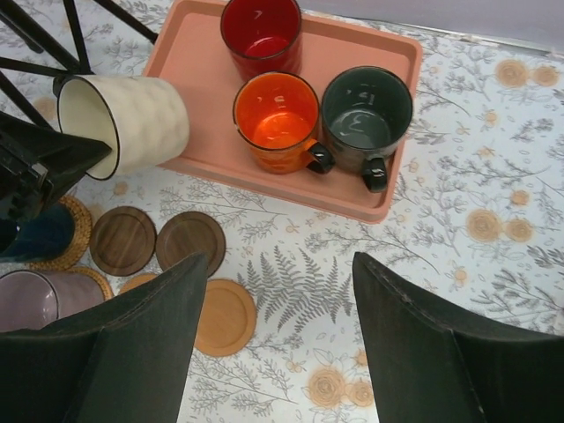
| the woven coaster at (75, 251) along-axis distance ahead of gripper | 16.9 cm |
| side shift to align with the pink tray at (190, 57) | left: 12.5 cm |
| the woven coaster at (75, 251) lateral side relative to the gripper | left |
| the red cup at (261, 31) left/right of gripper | left |
